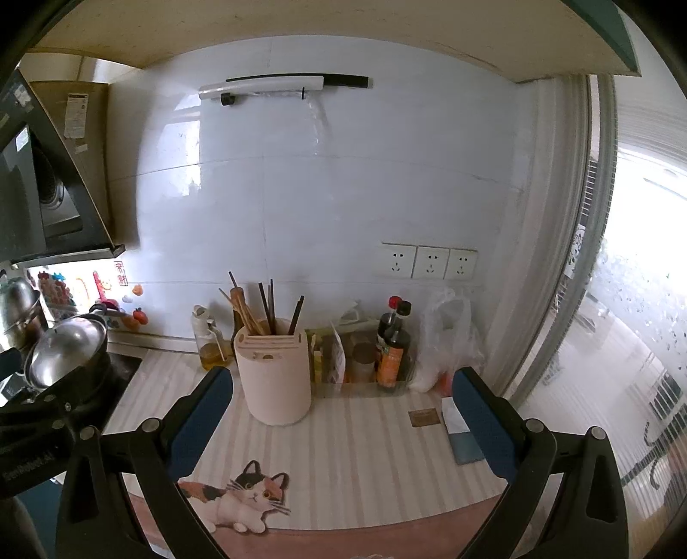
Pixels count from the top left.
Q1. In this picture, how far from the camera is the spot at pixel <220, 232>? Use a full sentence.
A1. The distance from the camera to the spot at pixel <220, 232> is 0.514 meters.

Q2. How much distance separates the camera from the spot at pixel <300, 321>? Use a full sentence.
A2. The spot at pixel <300, 321> is at a depth of 0.635 meters.

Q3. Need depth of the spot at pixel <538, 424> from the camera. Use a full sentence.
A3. The z-distance from the camera to the spot at pixel <538, 424> is 0.061 meters.

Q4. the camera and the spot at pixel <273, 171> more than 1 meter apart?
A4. No

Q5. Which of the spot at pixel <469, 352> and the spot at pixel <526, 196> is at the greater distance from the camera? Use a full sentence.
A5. Of the two, the spot at pixel <469, 352> and the spot at pixel <526, 196>, the farther is the spot at pixel <469, 352>.

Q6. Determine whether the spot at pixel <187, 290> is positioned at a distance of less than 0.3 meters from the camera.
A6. No

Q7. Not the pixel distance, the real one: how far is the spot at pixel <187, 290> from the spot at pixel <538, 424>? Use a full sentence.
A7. Taking depth into account, the spot at pixel <187, 290> and the spot at pixel <538, 424> are 0.684 meters apart.

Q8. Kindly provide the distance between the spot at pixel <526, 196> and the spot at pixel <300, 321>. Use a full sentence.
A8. The spot at pixel <300, 321> lies at a distance from the spot at pixel <526, 196> of about 0.628 meters.

